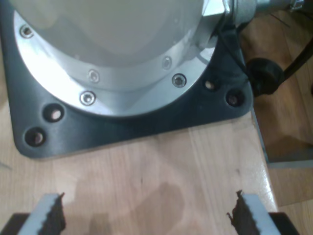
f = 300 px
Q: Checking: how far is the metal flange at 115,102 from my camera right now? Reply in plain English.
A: In this image, the depth of the metal flange at 115,102 is roughly 7 inches.
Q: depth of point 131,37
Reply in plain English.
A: Along the camera's viewing axis, point 131,37 is 4 inches out.
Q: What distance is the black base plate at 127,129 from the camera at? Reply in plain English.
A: The range from the camera to the black base plate at 127,129 is 7 inches.
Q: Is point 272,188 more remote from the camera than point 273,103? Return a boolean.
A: False
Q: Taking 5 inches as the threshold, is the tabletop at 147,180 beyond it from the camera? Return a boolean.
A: True
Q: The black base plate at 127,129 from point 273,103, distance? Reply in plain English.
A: Between the black base plate at 127,129 and point 273,103, the distance is 34 inches.
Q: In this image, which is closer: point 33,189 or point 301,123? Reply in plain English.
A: Of point 33,189 and point 301,123, the camera is closer to point 33,189.
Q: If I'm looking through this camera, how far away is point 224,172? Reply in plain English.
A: Relative to the camera, point 224,172 sits at a depth of 7 inches.
